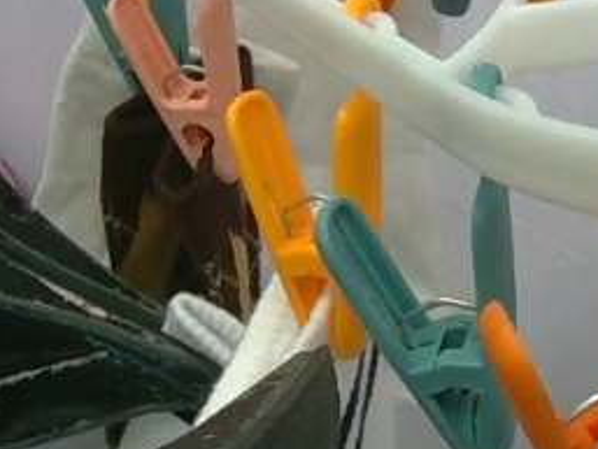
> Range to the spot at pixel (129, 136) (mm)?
327 millimetres
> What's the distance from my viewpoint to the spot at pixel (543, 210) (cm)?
55.3 centimetres
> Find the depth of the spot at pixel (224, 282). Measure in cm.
31.5 centimetres
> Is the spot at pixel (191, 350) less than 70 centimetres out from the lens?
yes
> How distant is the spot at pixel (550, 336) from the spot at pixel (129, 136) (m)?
0.330 metres
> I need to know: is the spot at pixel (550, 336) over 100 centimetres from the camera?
no
